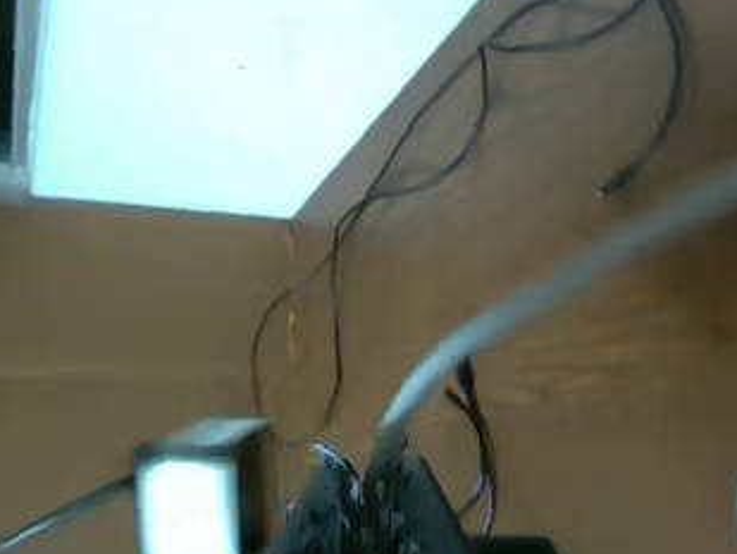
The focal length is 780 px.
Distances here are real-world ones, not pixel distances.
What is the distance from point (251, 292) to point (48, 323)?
264 millimetres

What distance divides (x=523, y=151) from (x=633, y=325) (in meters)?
0.179

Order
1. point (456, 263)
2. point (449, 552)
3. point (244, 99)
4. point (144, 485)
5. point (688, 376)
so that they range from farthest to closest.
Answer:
point (244, 99) → point (456, 263) → point (688, 376) → point (144, 485) → point (449, 552)

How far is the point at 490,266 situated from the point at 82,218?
1.967ft

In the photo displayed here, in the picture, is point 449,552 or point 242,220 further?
point 242,220

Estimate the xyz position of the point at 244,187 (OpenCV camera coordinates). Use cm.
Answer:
(-16.4, -11.9, 101.8)

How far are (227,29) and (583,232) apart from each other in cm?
37.5

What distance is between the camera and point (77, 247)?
0.987 meters

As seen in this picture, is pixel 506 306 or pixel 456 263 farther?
pixel 456 263

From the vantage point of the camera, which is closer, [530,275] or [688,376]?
[688,376]

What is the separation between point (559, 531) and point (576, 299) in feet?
0.525

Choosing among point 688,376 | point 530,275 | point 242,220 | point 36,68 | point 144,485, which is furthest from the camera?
point 242,220

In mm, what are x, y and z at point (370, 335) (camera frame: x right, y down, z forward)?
(2, 63, 846)

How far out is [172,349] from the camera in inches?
39.24

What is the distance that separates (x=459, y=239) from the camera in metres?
0.687

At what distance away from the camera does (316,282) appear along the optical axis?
3.283 feet

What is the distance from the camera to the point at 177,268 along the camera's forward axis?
103.4cm

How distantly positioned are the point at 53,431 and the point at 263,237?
37.6 cm

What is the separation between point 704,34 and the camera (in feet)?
1.466

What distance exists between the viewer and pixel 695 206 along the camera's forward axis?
44.7 cm

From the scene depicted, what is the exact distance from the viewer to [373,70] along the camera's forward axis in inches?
30.59

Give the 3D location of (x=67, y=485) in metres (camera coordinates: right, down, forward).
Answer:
(-0.348, 0.241, 0.897)

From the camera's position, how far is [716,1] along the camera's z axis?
0.439 m
